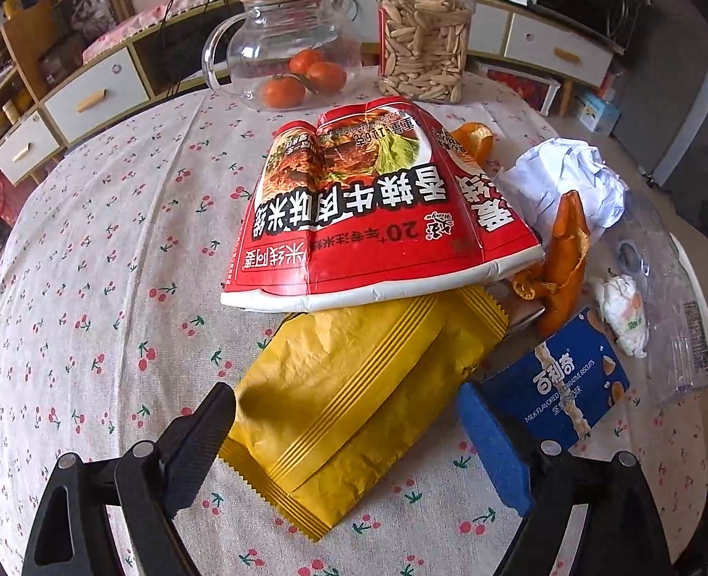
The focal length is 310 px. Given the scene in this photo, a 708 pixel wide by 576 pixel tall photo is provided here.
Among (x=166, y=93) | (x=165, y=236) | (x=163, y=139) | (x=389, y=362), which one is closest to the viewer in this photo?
(x=389, y=362)

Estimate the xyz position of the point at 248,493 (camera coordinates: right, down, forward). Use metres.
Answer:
(-0.050, 0.097, 0.114)

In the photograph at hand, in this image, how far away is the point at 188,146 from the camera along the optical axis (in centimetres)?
23.1

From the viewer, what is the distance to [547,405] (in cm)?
11.2

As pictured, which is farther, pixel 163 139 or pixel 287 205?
pixel 163 139

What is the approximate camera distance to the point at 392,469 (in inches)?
4.73

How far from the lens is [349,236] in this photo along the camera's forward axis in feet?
0.34

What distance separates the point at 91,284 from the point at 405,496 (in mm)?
248

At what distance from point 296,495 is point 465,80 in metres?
0.42

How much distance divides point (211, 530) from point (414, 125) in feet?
0.68

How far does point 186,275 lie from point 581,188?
0.741 feet

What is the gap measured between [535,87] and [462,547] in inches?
47.71

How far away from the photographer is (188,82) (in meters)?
0.61

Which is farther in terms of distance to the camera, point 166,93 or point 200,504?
point 166,93

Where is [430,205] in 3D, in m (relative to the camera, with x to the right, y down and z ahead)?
(0.027, -0.029, 0.101)

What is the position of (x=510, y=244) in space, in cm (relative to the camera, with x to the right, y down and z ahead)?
(5.8, -1.7, 10.2)

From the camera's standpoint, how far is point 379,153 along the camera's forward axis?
4.35 inches

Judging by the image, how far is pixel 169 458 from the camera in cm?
6.1

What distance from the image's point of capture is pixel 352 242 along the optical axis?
0.337 ft

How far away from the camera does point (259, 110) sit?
255mm

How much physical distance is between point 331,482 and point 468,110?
0.32m

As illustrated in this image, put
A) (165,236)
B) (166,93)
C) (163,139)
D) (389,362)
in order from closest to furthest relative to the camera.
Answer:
(389,362), (165,236), (163,139), (166,93)

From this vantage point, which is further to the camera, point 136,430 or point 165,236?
point 165,236
